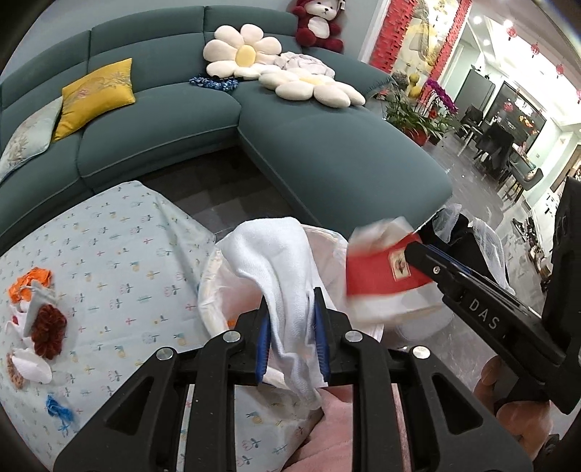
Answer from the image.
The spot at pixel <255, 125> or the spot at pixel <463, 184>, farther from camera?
spot at pixel <463, 184>
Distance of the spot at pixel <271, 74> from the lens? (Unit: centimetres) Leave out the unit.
82.0
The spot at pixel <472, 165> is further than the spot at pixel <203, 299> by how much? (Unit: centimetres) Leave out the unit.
260.1
